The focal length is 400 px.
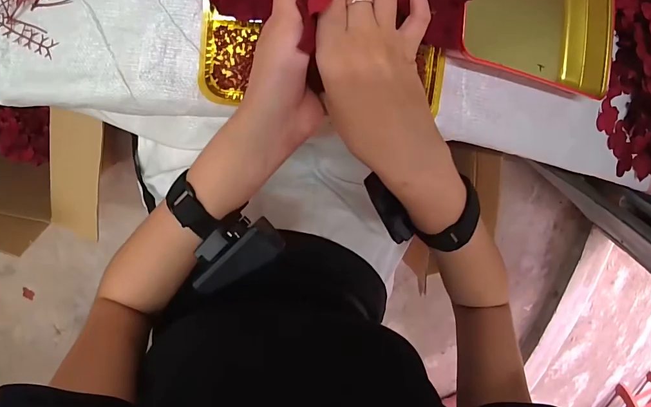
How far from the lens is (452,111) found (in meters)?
0.425

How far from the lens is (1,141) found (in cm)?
72.8

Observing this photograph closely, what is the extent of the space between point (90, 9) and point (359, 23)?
0.279 meters

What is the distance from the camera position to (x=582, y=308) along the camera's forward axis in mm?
1514

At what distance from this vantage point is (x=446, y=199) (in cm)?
27.0

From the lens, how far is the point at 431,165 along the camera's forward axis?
10.14 inches

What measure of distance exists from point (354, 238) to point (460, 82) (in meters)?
0.212

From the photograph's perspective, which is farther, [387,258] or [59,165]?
[59,165]

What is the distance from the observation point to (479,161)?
78.2 cm

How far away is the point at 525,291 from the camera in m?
1.426

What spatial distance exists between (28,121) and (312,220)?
0.803 m

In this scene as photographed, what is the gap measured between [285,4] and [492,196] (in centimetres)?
66.4

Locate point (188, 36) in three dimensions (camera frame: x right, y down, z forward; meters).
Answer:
(-0.129, -0.166, 0.349)

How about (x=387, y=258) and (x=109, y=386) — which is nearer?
(x=109, y=386)

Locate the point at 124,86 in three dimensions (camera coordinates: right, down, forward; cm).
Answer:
(-19.6, -11.8, 34.7)

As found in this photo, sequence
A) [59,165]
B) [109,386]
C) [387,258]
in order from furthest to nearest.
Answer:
[59,165]
[387,258]
[109,386]

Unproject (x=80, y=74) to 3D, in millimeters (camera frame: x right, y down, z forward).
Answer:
(-243, -134, 333)

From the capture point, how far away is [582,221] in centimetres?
129.1

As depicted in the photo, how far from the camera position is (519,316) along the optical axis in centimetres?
149.3

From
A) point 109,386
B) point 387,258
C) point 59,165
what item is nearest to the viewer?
point 109,386

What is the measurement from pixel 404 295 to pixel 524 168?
569 millimetres

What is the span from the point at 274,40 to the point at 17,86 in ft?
1.001
